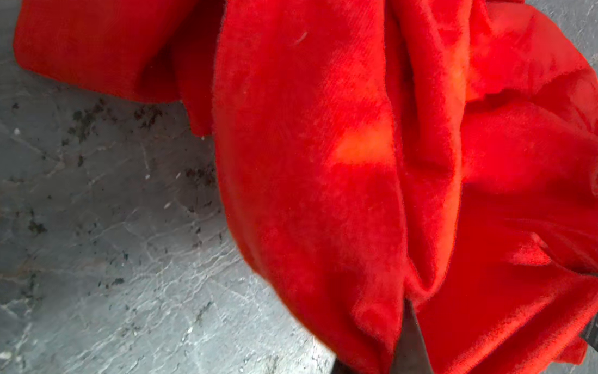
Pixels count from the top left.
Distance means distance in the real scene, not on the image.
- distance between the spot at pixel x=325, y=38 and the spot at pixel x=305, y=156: 22 millimeters.
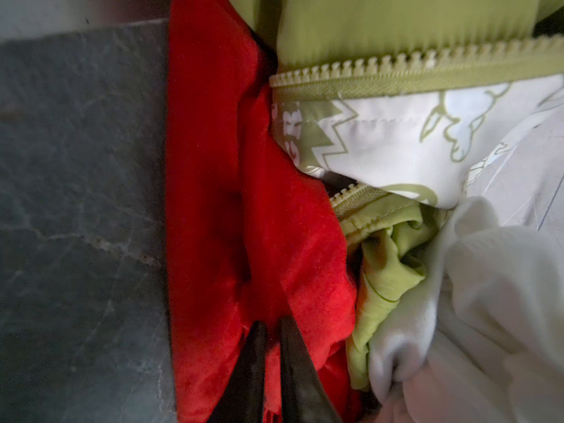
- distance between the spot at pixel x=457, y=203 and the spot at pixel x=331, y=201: 48 millimeters.
